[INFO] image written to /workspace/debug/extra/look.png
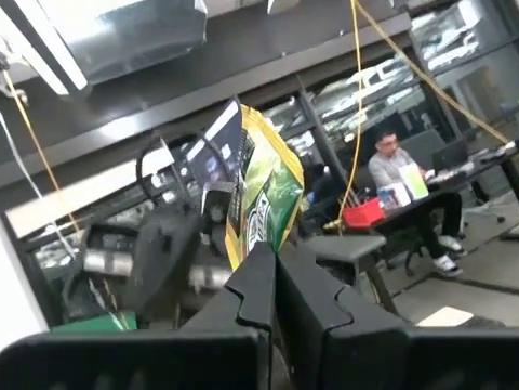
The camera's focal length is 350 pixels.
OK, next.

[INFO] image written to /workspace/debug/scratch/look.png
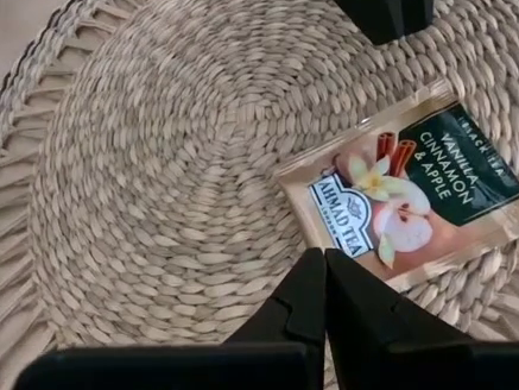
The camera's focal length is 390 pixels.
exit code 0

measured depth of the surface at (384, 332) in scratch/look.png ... 0.2ft
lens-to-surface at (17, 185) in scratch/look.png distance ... 0.7ft
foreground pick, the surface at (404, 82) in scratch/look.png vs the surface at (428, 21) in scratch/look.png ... the surface at (428, 21) in scratch/look.png
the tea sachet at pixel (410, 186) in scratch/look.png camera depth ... 0.4ft
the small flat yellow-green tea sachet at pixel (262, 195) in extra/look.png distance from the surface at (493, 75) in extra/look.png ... 17.5ft
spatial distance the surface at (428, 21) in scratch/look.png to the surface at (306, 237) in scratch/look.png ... 0.3ft
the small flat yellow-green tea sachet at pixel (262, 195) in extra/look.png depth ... 0.4ft
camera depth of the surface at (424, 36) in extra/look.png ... 14.0ft
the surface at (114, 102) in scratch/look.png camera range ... 0.7ft
